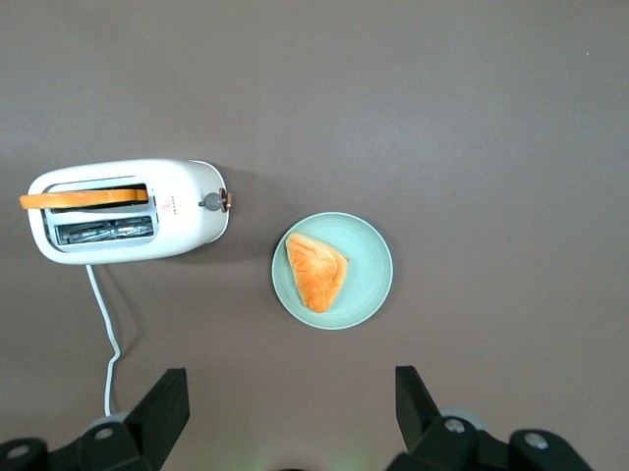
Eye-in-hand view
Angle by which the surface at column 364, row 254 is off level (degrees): 4°
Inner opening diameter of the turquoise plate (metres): 0.185 m
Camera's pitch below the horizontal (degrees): 82°
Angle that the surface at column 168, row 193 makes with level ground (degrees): 5°
